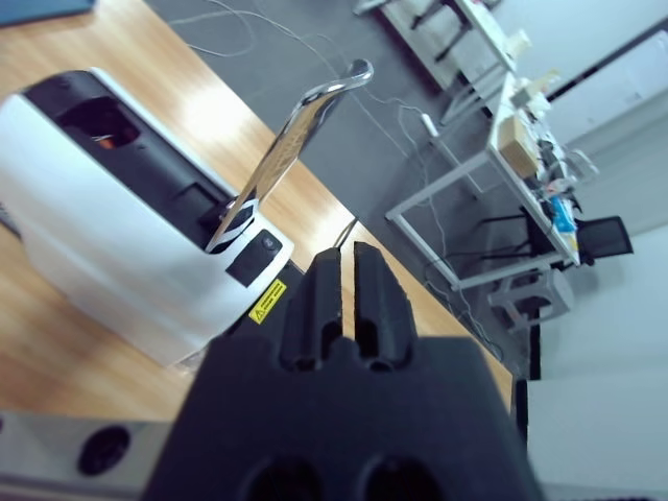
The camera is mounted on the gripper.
From where this photo was taken, how far away is the white coffee machine at column 116, row 240? Give it in metres.
Answer:
0.20
So how far away from us is pixel column 618, row 335 in this picture? Give it in metres.
Answer:
2.18
Need the camera-distance difference: pixel column 588, row 85 minus pixel column 558, row 297. Give it in metres.
Answer:
0.99
How far would I have to move to get from the white coffee machine at column 116, row 240 to pixel column 203, row 54 in a straight line? Give it in metres.
Answer:
1.78
What's the depth of pixel column 613, row 352 in this frame? Give it in metres.
Answer:
2.13
Which has the larger distance to the camera, pixel column 75, row 94 or pixel column 203, row 54?
Answer:
pixel column 203, row 54
